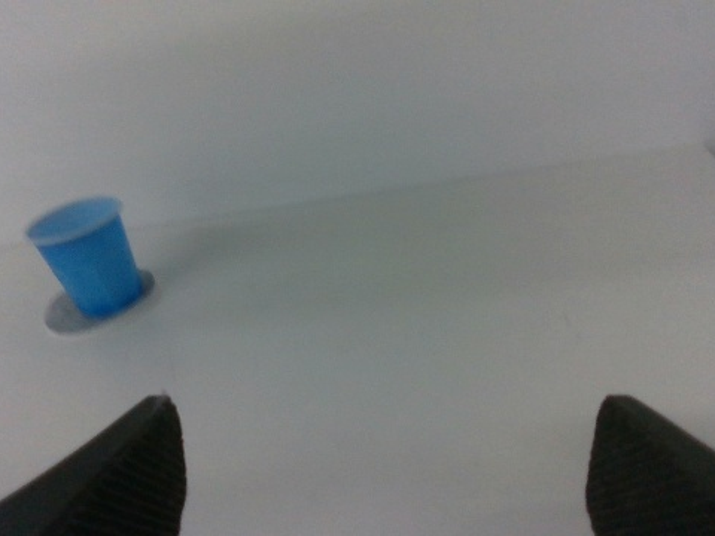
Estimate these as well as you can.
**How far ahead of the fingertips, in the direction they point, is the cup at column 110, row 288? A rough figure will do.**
39 centimetres

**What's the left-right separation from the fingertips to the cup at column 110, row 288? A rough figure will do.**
19 centimetres to the left

